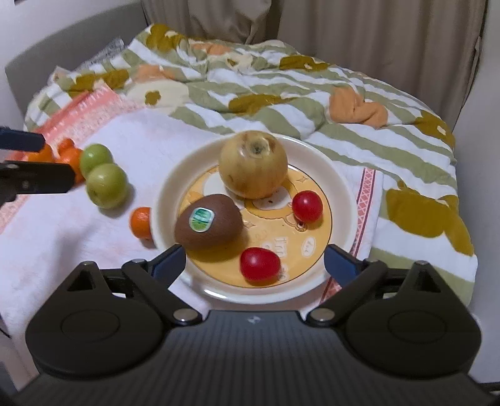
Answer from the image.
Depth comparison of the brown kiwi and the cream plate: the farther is the cream plate.
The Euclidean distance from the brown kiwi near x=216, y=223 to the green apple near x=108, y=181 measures 14.3 centimetres.
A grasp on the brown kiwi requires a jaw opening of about 6.1 centimetres.
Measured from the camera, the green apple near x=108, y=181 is 22.6 centimetres away.
